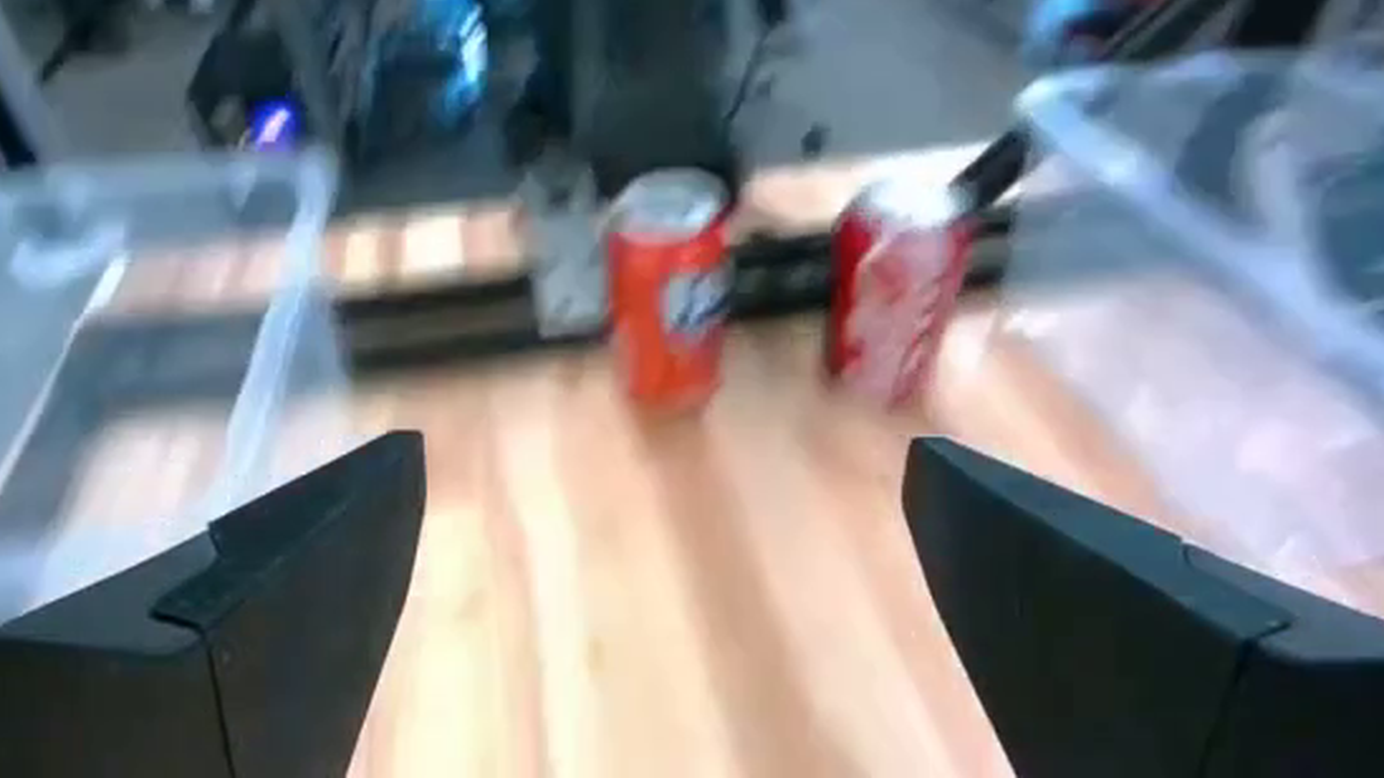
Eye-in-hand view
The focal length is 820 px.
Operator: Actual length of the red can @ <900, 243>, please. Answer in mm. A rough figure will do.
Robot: Approximately 119 mm
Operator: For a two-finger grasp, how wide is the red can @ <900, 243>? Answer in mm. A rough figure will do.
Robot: Approximately 64 mm
